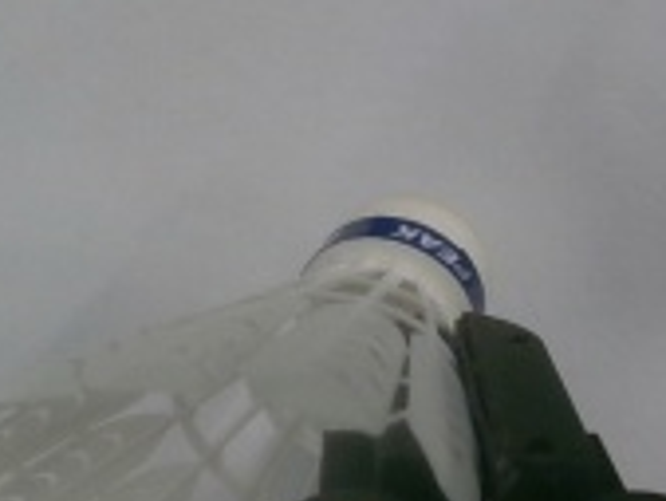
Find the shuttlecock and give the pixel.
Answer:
(321, 353)

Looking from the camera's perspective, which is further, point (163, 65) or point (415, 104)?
point (415, 104)

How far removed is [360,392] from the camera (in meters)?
0.10

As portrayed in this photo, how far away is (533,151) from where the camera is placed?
0.22 meters

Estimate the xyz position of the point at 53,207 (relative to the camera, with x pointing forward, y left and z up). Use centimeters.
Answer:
(16.4, 5.2, 0.8)

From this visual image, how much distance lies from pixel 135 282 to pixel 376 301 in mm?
59

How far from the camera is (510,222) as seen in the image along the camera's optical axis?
20.4 centimetres

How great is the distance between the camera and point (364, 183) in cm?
19.5

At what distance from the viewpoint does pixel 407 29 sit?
9.13 inches

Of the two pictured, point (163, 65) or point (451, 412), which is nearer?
point (451, 412)

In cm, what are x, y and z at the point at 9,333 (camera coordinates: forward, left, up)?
(14.7, 5.5, -1.4)

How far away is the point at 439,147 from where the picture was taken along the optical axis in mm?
210

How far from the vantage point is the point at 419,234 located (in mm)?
138

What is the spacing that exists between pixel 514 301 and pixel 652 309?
0.04 m

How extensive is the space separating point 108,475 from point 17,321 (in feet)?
0.12

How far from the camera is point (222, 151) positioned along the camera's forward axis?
187 mm

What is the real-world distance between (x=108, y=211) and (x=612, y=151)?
5.43 inches

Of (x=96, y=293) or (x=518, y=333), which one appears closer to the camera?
(x=518, y=333)
